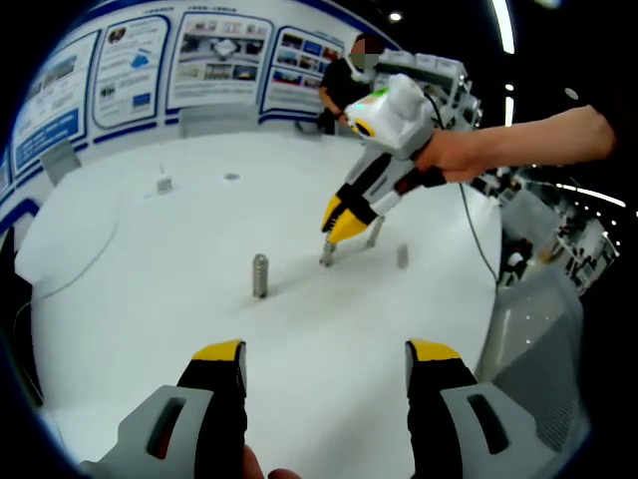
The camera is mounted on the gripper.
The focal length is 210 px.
sensor-to-surface at (157, 235) distance (millimeters):
259
range offset the surface at (275, 208) behind the spring @ (260, 274) (millimeters):
186
distance between the surface at (342, 336) and the spring @ (260, 274) (millimeters):
108
